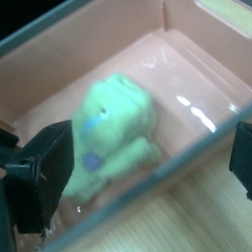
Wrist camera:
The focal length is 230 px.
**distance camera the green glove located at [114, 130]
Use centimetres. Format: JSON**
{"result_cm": 18.8}

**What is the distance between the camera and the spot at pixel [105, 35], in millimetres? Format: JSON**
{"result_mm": 265}

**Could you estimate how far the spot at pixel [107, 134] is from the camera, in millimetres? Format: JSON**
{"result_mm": 190}

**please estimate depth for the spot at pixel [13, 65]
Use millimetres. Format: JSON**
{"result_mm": 237}

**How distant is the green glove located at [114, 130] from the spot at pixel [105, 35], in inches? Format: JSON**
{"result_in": 5.3}

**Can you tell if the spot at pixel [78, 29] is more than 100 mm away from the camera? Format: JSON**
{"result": true}

